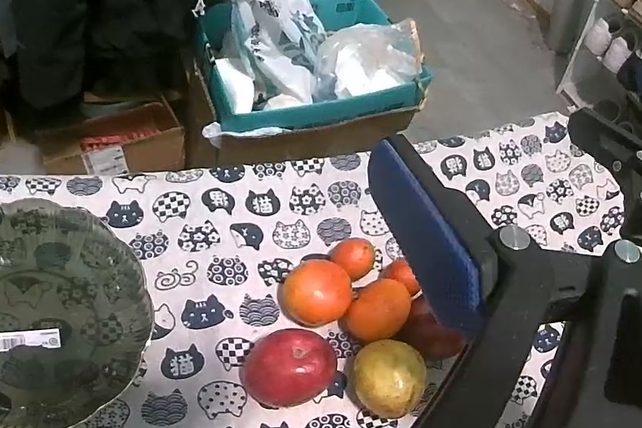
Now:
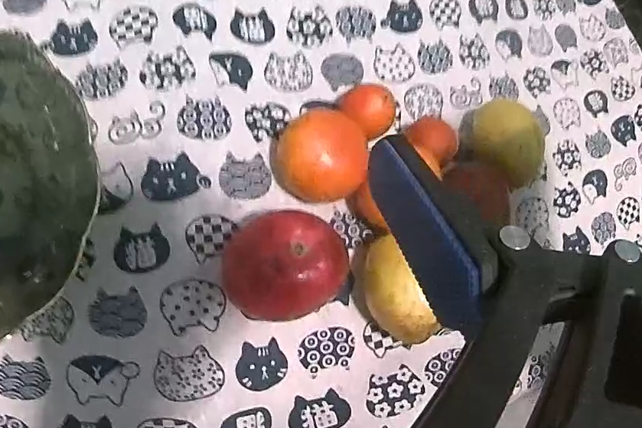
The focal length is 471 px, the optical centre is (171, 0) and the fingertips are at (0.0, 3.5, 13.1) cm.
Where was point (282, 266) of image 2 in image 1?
[286, 364]
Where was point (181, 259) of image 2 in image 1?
[212, 367]
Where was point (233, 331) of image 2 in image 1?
[253, 416]
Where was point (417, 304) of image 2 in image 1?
[392, 386]
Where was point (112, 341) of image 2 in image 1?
out of view
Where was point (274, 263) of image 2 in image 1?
[280, 363]
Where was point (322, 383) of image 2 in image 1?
out of view
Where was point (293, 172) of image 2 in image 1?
[294, 305]
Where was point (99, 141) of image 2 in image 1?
[148, 289]
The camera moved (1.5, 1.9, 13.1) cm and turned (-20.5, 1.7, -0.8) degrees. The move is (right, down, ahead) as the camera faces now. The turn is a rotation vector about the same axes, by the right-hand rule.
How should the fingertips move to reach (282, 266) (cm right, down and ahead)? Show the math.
Match in image 1: (286, 364)
Lens distortion: too large to triangulate
Estimated depth ≈ 22.3 cm
Right of the camera ≈ 6.1 cm
Down from the camera ≈ 14.5 cm
Offset = (right, down, depth) − fingertips = (6.1, 14.5, 22.3) − (0.0, 3.5, 13.1) = (6.1, 11.0, 9.2) cm
Between the fingers? no
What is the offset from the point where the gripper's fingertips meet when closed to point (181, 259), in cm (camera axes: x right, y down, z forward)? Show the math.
Match in image 1: (212, 367)
Lens distortion: too large to triangulate
Estimated depth ≈ 26.4 cm
Right of the camera ≈ 0.6 cm
Down from the camera ≈ 16.3 cm
Offset = (right, down, depth) − fingertips = (0.6, 16.3, 26.4) − (0.0, 3.5, 13.1) = (0.6, 12.8, 13.3) cm
Between the fingers? no
